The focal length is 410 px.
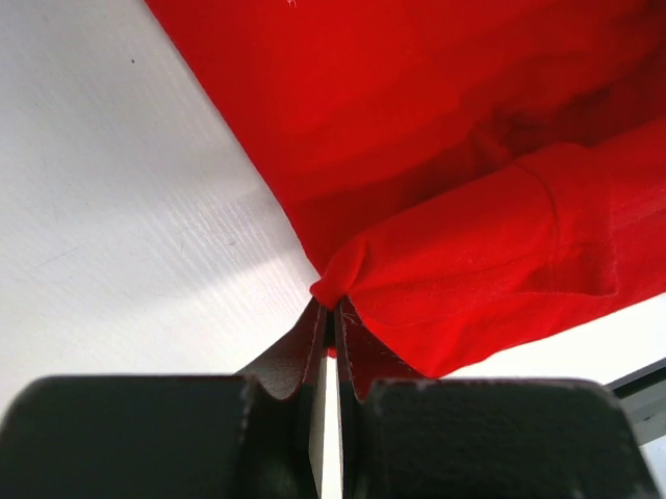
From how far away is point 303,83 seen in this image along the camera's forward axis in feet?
0.501

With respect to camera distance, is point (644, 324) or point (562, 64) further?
point (644, 324)

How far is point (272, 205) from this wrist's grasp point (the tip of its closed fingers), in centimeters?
6.0

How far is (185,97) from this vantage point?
150mm

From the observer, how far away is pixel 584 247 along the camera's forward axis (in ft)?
0.558

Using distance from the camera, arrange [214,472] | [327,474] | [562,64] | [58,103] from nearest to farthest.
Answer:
[214,472] < [327,474] < [58,103] < [562,64]

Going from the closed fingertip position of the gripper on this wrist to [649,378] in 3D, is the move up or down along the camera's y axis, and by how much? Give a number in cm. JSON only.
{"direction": "down", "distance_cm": 10.1}

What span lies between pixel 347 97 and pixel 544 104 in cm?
8.7

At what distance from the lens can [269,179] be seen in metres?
0.175

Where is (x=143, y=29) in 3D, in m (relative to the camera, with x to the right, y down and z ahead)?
(-0.065, -0.076, 0.135)

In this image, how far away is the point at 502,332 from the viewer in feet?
0.806

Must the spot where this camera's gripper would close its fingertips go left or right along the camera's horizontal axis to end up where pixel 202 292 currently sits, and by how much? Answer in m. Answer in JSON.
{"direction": "left", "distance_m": 0.065}

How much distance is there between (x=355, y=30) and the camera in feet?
0.481

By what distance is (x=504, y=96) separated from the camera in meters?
0.172

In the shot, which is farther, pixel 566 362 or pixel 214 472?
pixel 566 362

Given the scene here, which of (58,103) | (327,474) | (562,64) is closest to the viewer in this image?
(327,474)

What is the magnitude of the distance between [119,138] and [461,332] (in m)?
0.196

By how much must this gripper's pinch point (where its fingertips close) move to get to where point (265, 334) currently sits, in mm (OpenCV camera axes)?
(-38, 27, 81)

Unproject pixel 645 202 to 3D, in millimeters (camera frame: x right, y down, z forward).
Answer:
(133, -23, 173)

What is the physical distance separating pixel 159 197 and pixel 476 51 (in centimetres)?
14.2

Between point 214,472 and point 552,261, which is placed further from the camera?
point 552,261

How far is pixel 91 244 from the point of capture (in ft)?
0.577

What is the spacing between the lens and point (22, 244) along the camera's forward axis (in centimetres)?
16.9

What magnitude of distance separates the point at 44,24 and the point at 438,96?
140 millimetres

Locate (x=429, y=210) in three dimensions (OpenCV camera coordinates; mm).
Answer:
(37, -18, 163)

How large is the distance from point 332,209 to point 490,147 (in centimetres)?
7.6

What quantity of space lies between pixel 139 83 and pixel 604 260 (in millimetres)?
196
